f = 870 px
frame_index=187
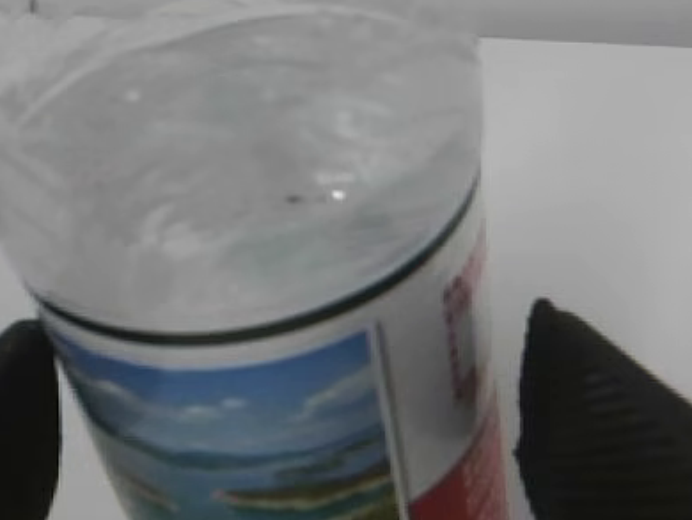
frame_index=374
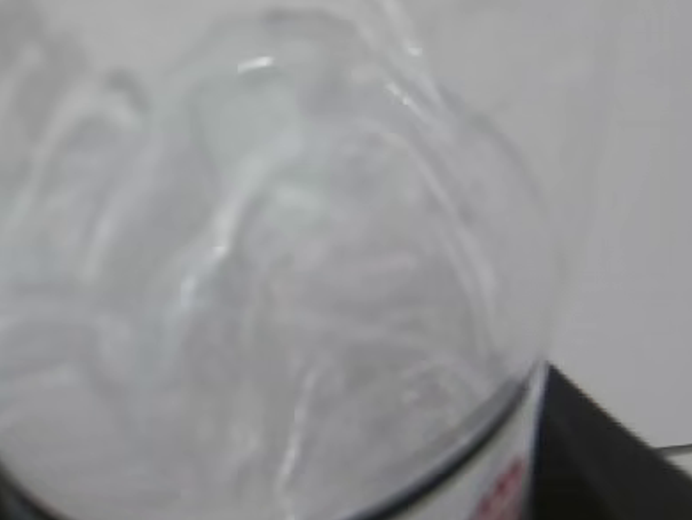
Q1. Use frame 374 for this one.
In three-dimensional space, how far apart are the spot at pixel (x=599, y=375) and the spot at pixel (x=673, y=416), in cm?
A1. Around 2.8 centimetres.

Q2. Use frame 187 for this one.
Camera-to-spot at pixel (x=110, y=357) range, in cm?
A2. It's 9.9 centimetres away.

